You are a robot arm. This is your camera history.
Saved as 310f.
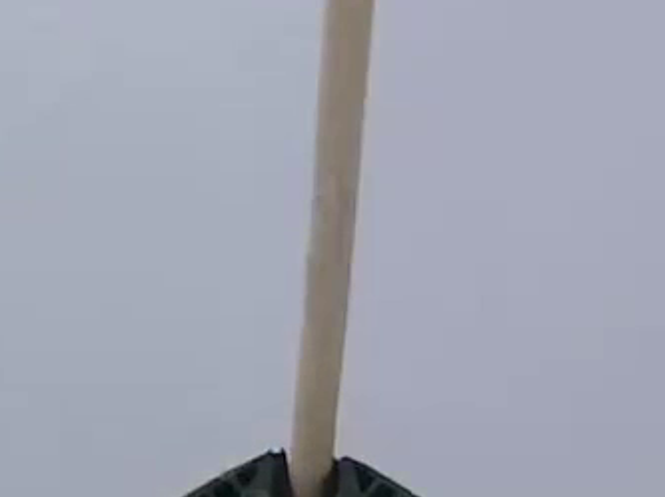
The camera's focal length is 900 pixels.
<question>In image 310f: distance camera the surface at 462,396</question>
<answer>36.7 cm</answer>
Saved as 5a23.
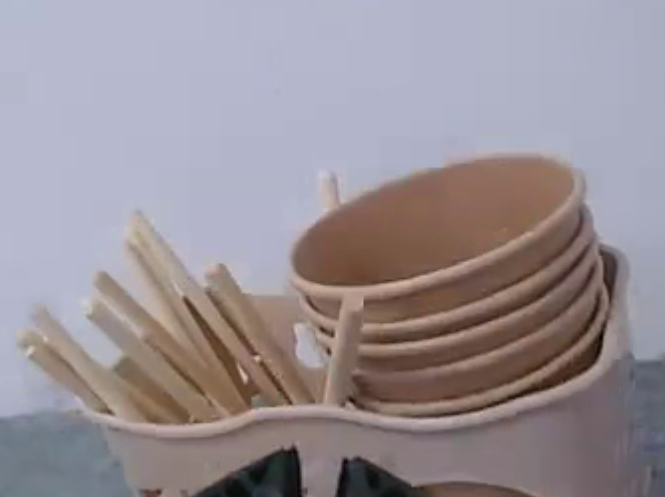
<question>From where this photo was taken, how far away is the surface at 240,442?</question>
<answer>23.9 cm</answer>
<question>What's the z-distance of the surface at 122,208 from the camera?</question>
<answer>52.8 cm</answer>
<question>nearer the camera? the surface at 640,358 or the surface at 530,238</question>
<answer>the surface at 530,238</answer>
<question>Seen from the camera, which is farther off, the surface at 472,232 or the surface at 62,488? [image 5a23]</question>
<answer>the surface at 62,488</answer>
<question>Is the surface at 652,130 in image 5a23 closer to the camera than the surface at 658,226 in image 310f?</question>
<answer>no</answer>
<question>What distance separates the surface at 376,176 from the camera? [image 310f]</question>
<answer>39.0 cm</answer>
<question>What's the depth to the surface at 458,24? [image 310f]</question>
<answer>39.0 cm</answer>
